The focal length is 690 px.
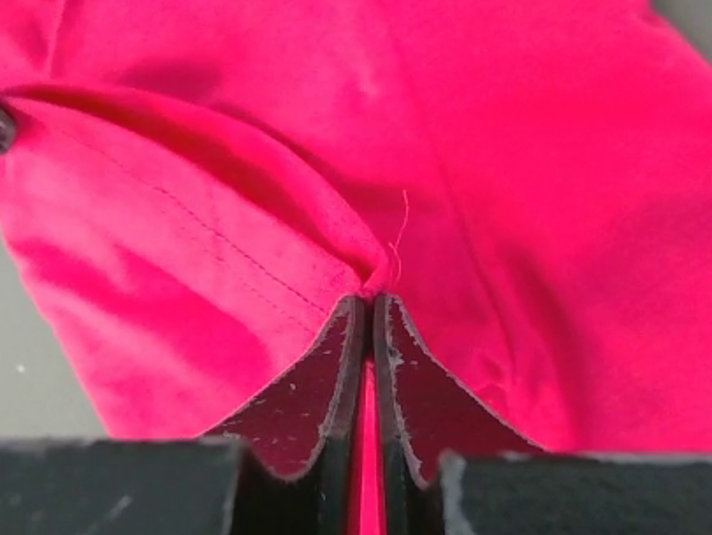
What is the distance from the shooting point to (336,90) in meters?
0.186

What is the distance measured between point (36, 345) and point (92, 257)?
0.050 metres

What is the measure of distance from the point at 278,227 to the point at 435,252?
0.042 metres

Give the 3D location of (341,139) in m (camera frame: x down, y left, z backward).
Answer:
(-0.035, 0.004, -0.185)

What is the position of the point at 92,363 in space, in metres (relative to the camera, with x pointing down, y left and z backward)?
(0.032, 0.088, -0.238)

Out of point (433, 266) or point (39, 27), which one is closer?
point (433, 266)

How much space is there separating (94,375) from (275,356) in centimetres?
7.2

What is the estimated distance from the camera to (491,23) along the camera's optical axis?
0.170 meters

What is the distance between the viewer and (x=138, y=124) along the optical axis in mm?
199

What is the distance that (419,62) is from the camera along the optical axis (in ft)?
0.576

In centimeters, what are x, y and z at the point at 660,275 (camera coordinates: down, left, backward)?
(0.2, -7.5, -16.6)

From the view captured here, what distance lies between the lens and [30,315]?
0.850 feet

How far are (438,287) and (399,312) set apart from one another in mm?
43

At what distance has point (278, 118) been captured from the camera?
19.5 cm

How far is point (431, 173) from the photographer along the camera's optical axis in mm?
178

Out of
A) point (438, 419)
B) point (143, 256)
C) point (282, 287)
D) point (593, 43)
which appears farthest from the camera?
point (143, 256)

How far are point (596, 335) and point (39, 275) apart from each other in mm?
183

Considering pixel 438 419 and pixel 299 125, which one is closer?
pixel 438 419

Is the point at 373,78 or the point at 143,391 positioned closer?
the point at 373,78

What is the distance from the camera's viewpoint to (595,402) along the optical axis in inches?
6.78

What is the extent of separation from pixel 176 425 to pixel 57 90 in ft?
0.360

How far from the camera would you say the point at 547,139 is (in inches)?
6.76

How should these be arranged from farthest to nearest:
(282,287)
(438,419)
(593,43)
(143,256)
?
(143,256) → (282,287) → (593,43) → (438,419)
